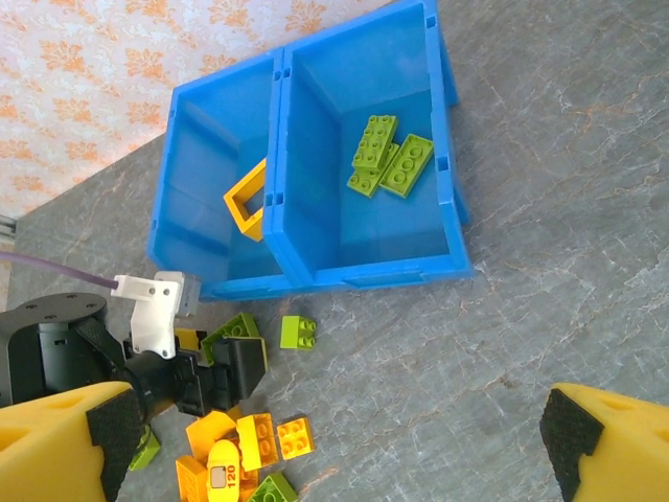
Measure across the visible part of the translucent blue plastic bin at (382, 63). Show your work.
Real size: about 24.8 cm
Edges: (347, 23), (371, 287)
Apparent size = sqrt((371 - 347)^2 + (287 - 23)^2) = 265 px
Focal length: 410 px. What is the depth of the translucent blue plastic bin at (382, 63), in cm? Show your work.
Distance = focal length * real size / apparent size = 410 * 24.8 / 265 = 38.4 cm
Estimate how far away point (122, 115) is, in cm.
61.3
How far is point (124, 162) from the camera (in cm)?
66.8
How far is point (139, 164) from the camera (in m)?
0.649
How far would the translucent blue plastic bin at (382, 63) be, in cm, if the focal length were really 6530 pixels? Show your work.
Distance = focal length * real size / apparent size = 6530 * 24.8 / 265 = 611.1 cm
